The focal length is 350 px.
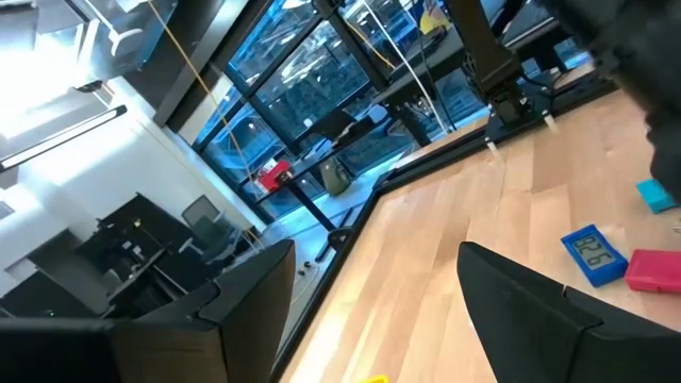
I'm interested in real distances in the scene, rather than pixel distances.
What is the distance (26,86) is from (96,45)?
26.38 inches

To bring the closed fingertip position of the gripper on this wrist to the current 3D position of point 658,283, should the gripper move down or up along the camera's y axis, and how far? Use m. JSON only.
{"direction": "down", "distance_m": 0.053}

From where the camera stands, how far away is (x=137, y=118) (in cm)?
452.8

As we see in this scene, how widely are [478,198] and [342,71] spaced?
3.281 metres

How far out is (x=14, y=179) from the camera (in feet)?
11.890

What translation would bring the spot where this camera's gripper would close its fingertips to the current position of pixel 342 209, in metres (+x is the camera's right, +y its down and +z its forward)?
(-0.029, 0.137, 3.758)

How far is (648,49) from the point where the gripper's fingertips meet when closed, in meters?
0.198

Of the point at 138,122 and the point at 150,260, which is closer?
the point at 150,260

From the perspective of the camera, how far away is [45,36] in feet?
8.673

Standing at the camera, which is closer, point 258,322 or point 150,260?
point 258,322

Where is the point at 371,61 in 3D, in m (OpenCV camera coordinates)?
(0.104, -0.498, 1.278)

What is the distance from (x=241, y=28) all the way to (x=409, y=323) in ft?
13.036

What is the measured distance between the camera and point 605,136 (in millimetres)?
480

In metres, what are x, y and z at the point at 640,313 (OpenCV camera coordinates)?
(0.244, 0.097, 0.281)

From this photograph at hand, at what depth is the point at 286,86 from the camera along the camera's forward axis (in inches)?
154.76

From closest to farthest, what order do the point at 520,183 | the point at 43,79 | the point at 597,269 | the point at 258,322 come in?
the point at 258,322 → the point at 597,269 → the point at 520,183 → the point at 43,79

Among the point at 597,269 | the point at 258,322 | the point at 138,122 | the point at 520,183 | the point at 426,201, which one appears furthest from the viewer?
the point at 138,122

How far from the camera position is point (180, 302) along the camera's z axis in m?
0.065

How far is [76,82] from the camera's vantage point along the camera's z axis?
3.381 metres

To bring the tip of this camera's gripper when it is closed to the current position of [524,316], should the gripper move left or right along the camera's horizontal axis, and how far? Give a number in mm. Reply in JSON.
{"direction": "right", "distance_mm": 28}

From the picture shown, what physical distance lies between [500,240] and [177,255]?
11.797ft

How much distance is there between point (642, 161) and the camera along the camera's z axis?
0.403 meters

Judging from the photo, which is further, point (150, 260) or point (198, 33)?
point (198, 33)

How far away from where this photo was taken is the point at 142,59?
386.2 centimetres

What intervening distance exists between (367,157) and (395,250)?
3396mm

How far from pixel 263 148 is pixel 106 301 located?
7.896ft

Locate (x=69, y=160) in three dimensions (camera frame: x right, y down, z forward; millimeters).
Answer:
(-3182, -406, 3956)
